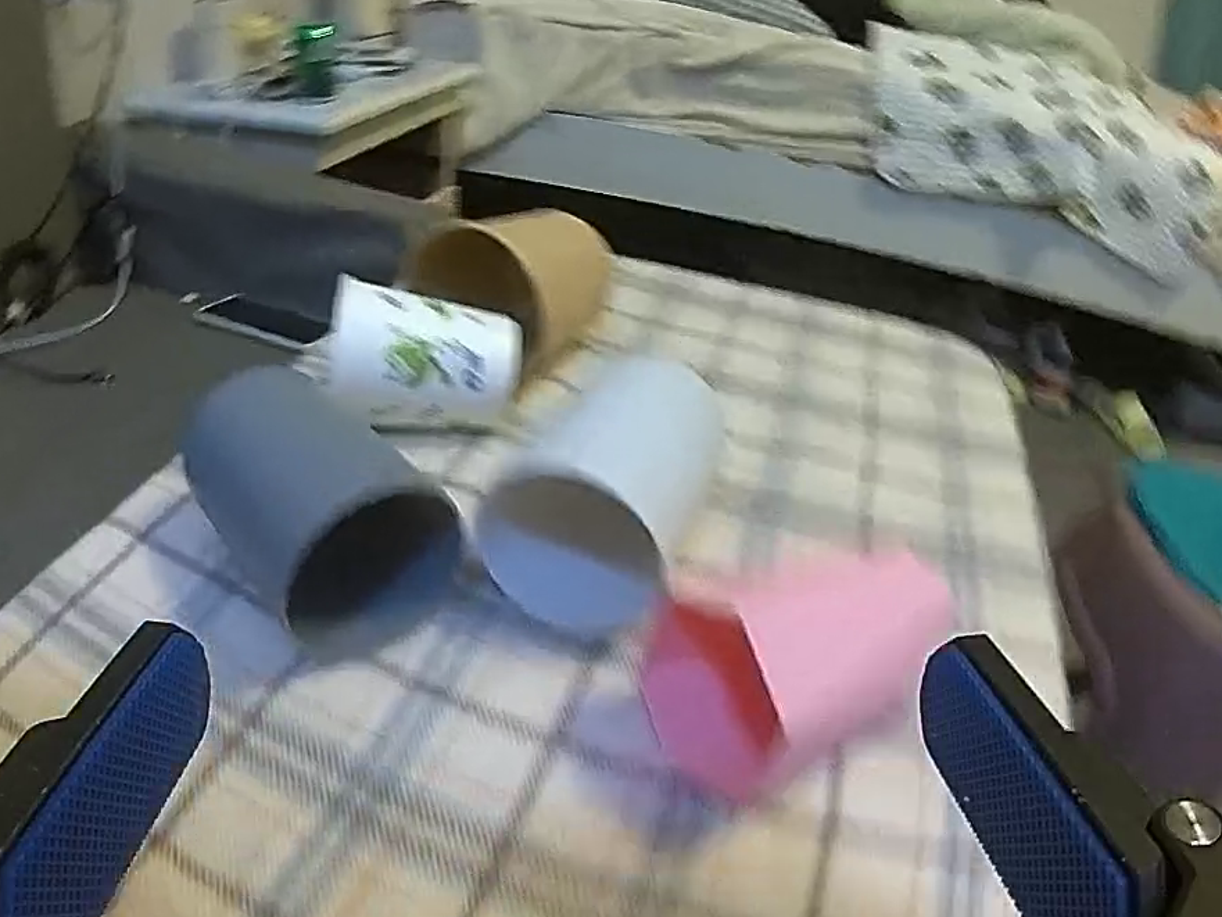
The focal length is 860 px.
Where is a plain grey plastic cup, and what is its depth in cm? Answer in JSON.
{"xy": [334, 495], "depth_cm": 25.2}
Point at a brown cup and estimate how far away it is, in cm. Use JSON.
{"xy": [536, 271], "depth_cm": 40.5}
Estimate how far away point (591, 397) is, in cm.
32.2
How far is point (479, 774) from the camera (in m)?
0.24
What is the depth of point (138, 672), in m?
0.09
